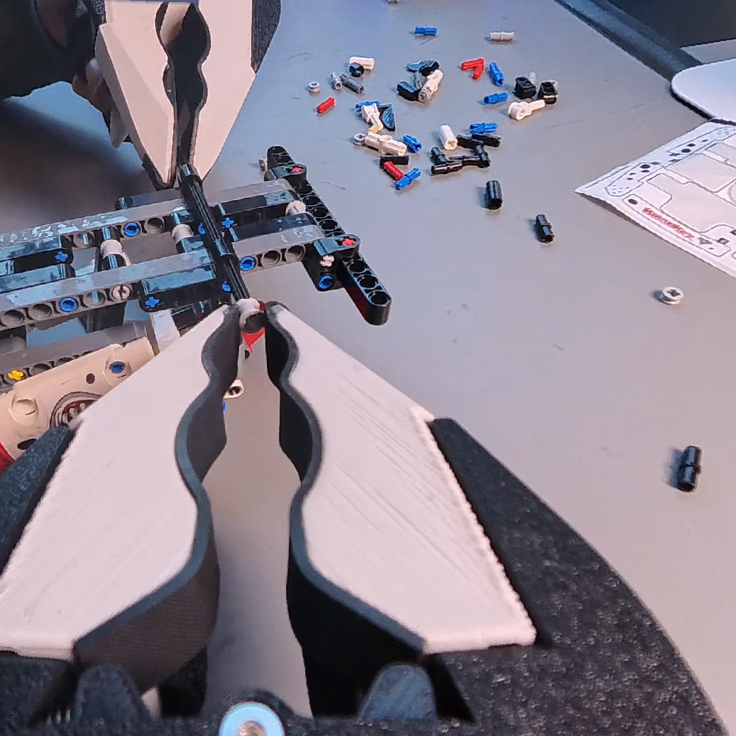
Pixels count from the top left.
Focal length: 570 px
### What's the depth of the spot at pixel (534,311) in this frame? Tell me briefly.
Estimated at 26.2cm.

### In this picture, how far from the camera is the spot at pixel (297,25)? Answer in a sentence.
I'd estimate 46.4cm.

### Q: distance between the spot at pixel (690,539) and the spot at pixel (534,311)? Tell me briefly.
Approximately 10.3cm.

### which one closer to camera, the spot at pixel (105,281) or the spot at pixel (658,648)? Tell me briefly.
Going with the spot at pixel (658,648).

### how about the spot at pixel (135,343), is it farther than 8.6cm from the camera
Yes.

